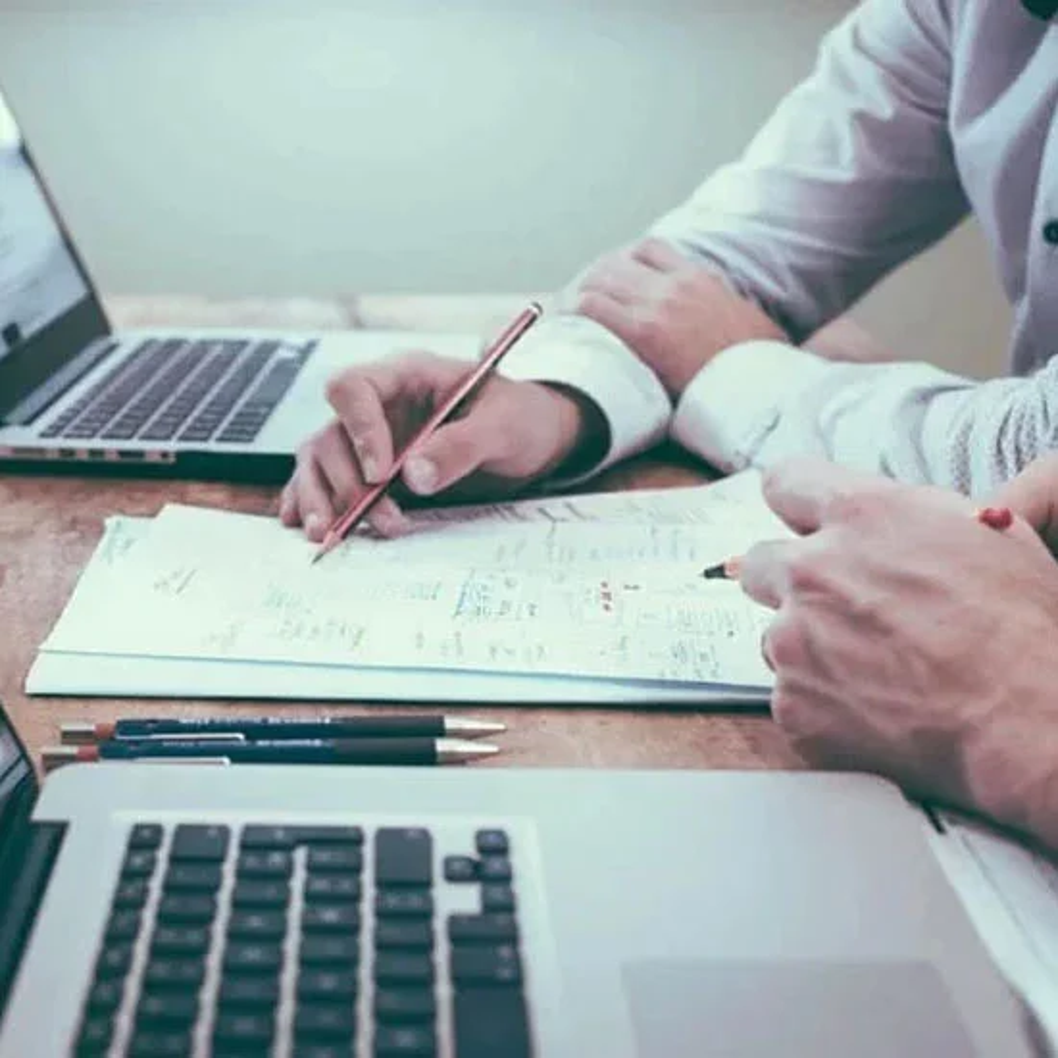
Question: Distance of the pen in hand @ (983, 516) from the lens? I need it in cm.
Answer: The camera is 79.5 centimetres from the pen in hand @ (983, 516).

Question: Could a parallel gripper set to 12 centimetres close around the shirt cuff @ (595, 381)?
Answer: yep

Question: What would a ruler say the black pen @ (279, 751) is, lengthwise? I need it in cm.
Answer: Approximately 15.3 centimetres.

